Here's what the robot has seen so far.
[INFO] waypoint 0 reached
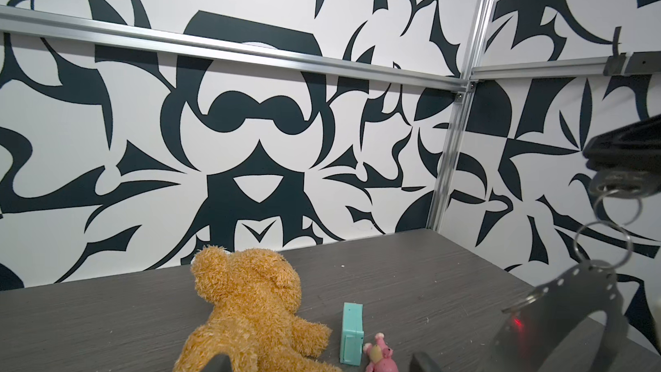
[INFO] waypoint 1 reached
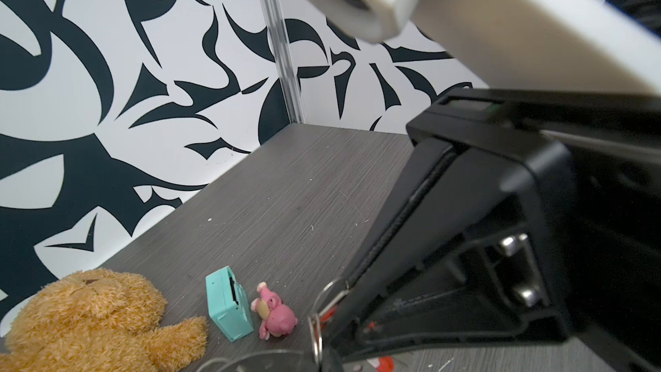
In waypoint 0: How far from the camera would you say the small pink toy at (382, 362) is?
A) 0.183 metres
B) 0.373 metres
B) 0.373 metres
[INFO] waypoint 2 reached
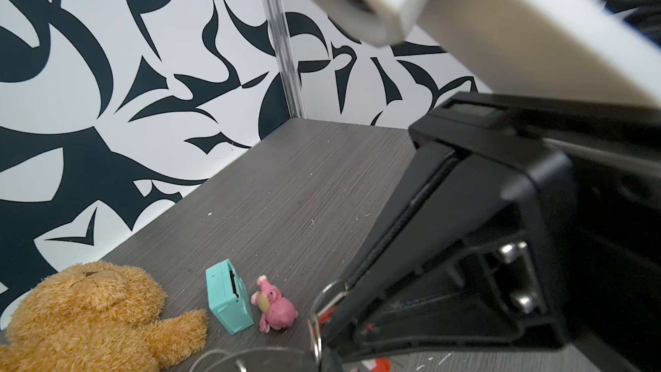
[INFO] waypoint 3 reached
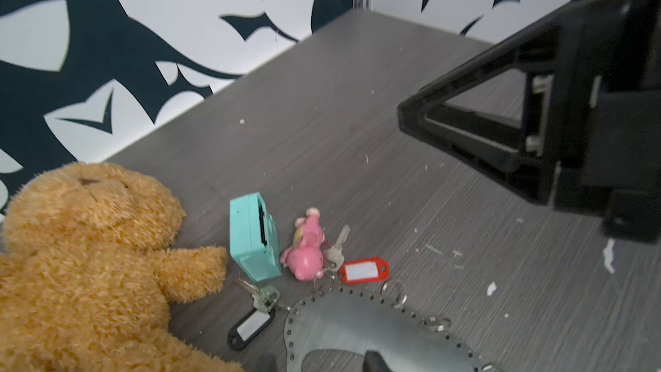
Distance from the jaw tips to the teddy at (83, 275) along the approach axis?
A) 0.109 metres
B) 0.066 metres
A) 0.109 metres
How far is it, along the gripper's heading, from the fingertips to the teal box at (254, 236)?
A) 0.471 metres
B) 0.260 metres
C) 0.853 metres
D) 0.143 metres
D) 0.143 metres
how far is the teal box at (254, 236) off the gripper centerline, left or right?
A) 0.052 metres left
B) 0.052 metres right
A) 0.052 metres left
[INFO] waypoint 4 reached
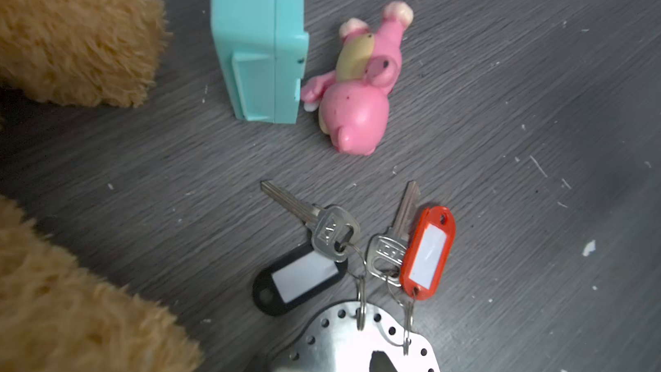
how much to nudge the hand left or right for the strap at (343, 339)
0.014 metres right.
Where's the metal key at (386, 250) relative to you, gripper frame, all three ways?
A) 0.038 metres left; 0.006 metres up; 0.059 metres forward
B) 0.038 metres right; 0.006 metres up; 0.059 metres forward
B) 0.038 metres right; 0.006 metres up; 0.059 metres forward
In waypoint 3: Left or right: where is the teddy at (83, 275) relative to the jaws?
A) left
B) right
A) left
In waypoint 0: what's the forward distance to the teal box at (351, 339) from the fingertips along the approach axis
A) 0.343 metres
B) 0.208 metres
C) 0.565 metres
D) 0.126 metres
B) 0.208 metres
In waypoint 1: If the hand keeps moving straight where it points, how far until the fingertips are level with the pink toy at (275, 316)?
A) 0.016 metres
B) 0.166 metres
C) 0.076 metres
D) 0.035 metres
B) 0.166 metres
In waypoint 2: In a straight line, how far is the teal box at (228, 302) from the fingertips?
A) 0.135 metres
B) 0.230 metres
B) 0.230 metres
